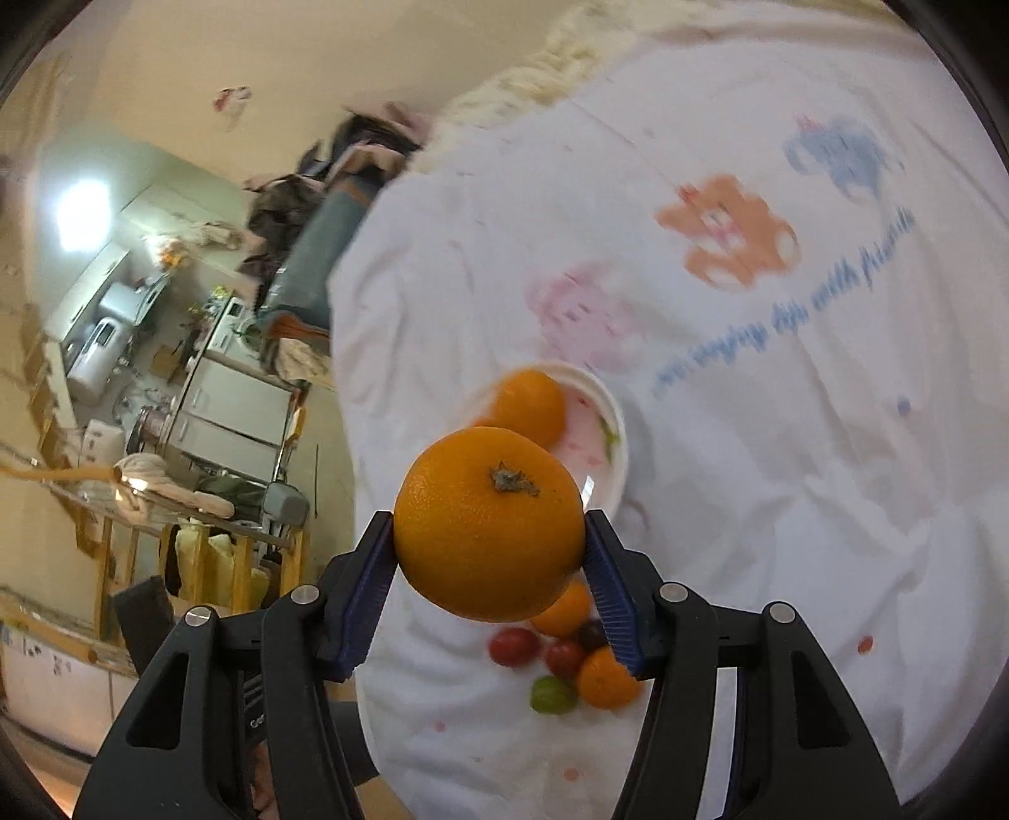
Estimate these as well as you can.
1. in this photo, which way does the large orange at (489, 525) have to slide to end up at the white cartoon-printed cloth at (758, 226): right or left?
right
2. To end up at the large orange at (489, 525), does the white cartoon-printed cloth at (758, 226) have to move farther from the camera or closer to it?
closer
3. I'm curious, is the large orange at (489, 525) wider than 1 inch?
yes
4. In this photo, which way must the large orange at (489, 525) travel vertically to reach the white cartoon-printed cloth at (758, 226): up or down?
up
